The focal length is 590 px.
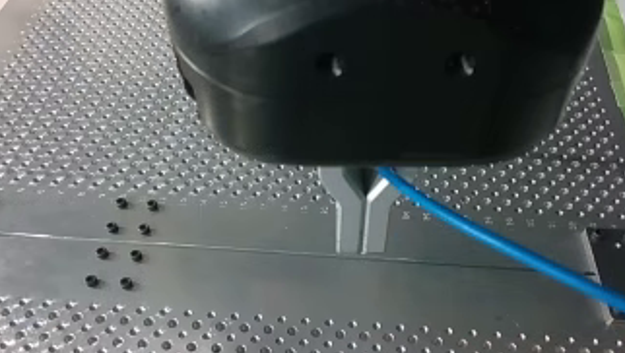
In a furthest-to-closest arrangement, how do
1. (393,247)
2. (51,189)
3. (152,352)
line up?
(51,189) → (393,247) → (152,352)

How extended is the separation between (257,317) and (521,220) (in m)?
0.27

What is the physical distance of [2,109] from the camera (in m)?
0.67

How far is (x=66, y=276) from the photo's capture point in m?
0.52

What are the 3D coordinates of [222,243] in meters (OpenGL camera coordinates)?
(-0.084, -0.062, -0.547)

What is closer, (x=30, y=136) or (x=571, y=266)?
(x=571, y=266)

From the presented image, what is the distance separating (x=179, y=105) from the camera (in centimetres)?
68.2

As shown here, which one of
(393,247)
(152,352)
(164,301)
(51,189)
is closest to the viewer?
(152,352)

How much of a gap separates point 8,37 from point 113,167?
0.29 meters

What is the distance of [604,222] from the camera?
1.874 ft

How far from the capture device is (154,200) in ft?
1.91

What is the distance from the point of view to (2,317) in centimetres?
49.1

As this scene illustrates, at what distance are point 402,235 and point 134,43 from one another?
0.43 meters

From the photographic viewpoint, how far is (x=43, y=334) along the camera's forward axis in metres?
0.48

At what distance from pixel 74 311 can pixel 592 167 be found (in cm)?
52.7

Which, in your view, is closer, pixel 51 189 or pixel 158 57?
pixel 51 189

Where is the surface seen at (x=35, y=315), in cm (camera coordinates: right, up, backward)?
(-23.1, -11.6, -49.2)

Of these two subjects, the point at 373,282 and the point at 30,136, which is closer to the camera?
the point at 373,282

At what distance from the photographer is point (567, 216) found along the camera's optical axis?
576 mm

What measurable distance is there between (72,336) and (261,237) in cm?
18.0

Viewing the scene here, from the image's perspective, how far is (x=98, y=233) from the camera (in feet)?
1.81

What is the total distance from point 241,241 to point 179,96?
0.23 m

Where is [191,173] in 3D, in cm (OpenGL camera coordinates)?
(-12.5, 0.3, -60.8)
